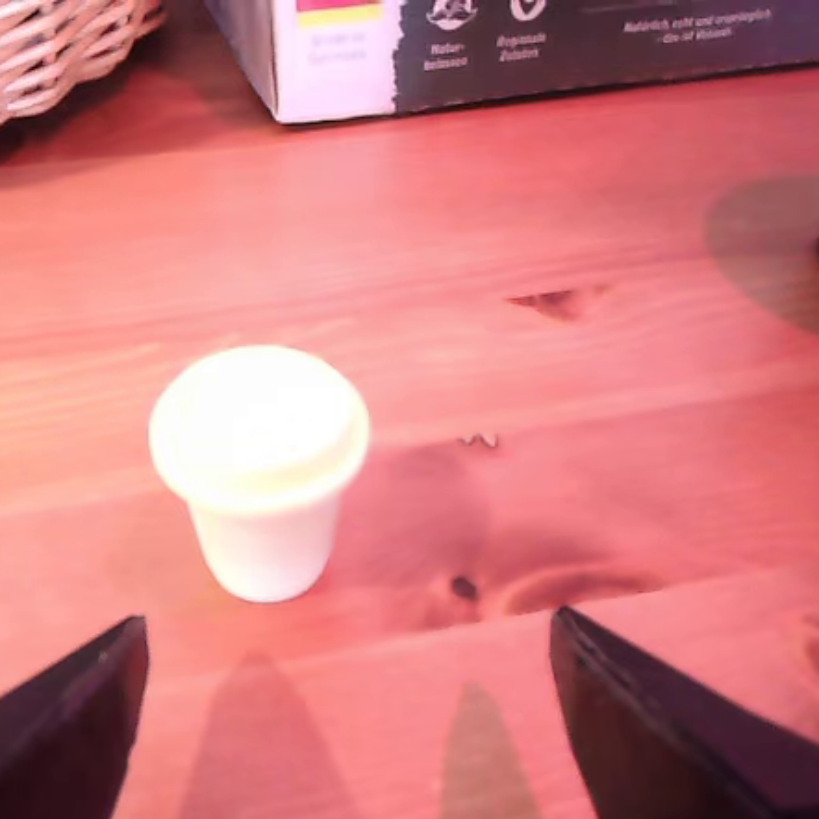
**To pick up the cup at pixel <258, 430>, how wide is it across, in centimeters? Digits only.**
3.4

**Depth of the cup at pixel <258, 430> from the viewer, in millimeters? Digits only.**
137

